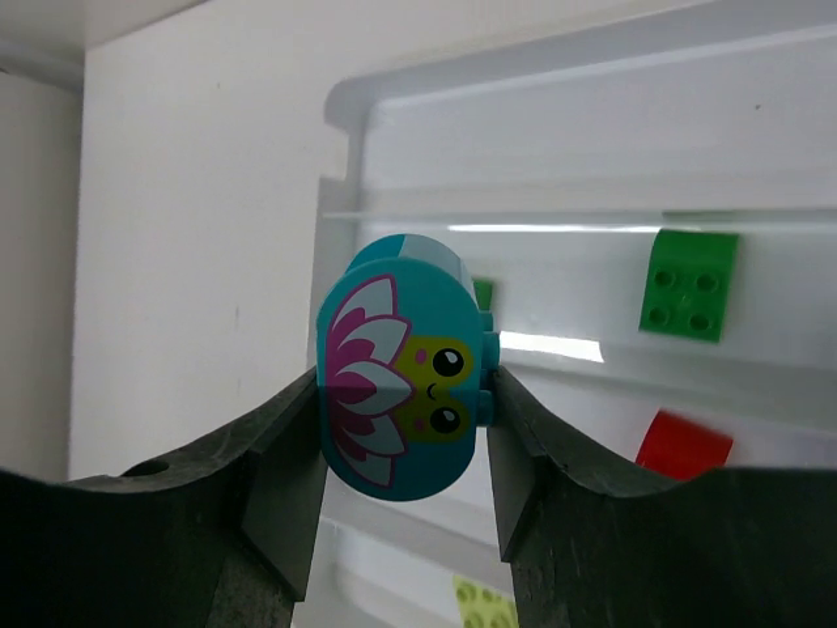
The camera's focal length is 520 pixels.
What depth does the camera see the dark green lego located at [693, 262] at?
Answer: Approximately 21.2 centimetres.
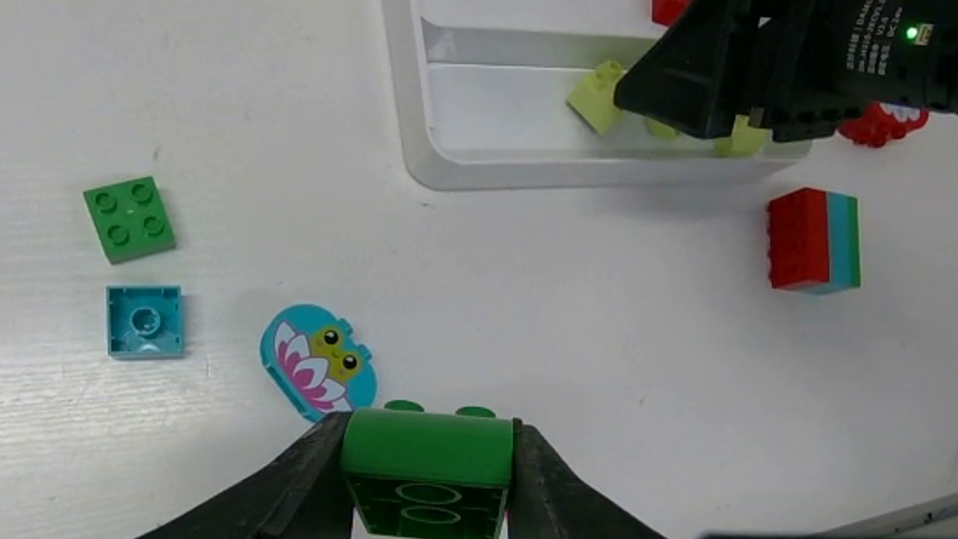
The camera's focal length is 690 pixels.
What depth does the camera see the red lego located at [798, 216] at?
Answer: Approximately 45.2 centimetres.
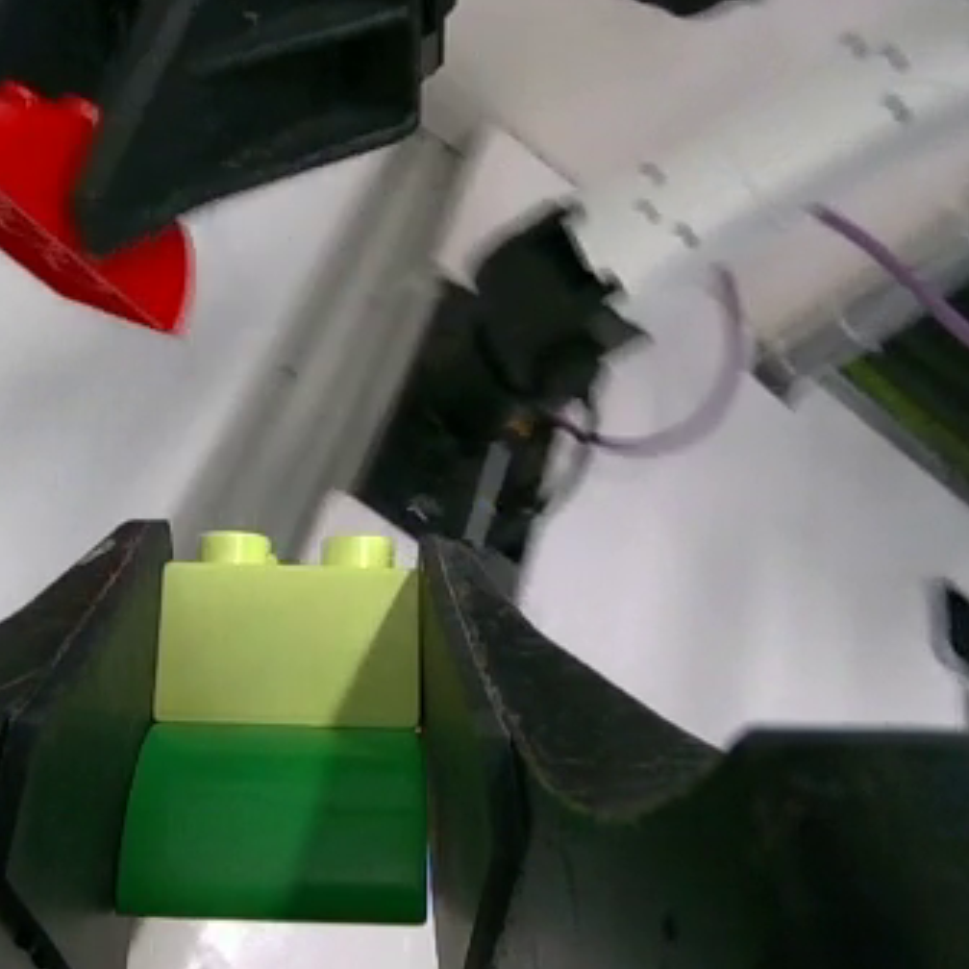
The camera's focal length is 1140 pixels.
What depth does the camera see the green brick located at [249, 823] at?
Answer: Approximately 11.9 centimetres.
